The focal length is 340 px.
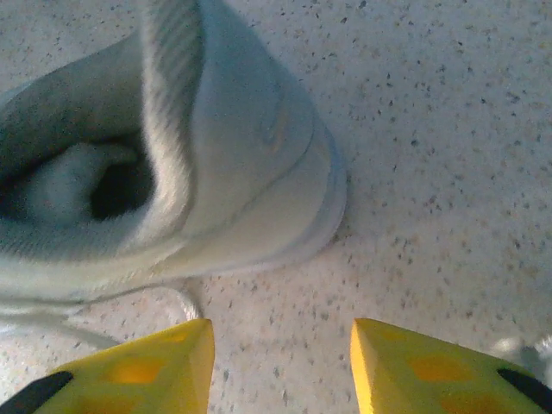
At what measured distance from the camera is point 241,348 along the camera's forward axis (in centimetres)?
16.6

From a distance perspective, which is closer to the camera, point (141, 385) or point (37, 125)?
point (141, 385)

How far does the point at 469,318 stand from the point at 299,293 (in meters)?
0.07

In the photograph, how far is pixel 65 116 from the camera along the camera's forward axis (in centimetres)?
10.4

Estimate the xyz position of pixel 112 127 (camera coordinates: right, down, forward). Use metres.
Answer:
(-0.056, -0.028, 0.115)

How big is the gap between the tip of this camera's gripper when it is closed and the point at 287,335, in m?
0.07

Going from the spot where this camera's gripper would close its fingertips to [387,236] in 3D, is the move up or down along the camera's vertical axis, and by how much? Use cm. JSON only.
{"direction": "up", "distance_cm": 2.3}

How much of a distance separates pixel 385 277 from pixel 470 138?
0.07 metres

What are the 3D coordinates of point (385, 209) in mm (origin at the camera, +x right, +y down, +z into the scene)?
(49, -1, 155)

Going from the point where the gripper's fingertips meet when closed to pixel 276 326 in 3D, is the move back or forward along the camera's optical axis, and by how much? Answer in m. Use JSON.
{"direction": "forward", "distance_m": 0.069}

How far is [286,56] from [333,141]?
2.23 inches

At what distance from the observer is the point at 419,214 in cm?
15.0

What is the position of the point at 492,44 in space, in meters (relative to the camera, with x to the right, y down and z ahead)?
(0.097, -0.075, 0.151)

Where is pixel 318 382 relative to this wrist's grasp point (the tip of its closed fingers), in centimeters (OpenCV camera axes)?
(1.7, 4.3, 5.9)

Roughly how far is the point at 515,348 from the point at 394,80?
126 millimetres

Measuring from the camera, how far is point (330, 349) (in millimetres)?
153

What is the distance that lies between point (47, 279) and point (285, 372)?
0.11 meters

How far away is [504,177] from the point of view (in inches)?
5.57

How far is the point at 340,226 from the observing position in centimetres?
16.0

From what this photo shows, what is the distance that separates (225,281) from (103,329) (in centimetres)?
8.2

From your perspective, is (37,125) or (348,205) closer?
(37,125)

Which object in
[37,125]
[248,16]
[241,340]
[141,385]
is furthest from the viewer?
[248,16]

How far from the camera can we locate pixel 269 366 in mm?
160

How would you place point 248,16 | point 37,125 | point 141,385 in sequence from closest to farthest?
point 141,385, point 37,125, point 248,16

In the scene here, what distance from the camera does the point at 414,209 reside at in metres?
0.15

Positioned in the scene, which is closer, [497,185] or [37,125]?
[37,125]

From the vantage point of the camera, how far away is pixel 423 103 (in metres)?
0.16
